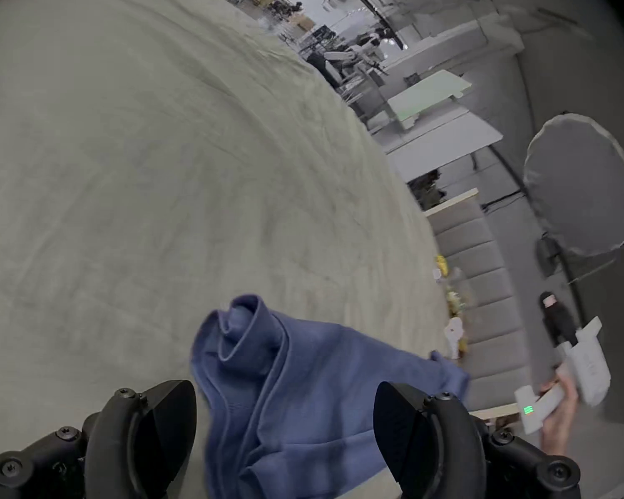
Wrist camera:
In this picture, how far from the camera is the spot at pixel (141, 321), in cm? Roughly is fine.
8 cm
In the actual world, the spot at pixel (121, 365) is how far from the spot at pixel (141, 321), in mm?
20 mm
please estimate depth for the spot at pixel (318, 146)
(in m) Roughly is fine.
0.31 m
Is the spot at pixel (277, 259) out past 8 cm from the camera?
yes
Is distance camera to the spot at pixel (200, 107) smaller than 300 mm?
yes
